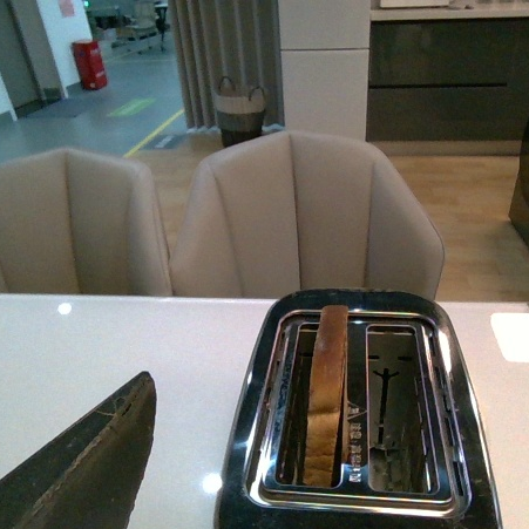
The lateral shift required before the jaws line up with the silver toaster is 0.7 inches to the right.
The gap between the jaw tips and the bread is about 7.0 inches.
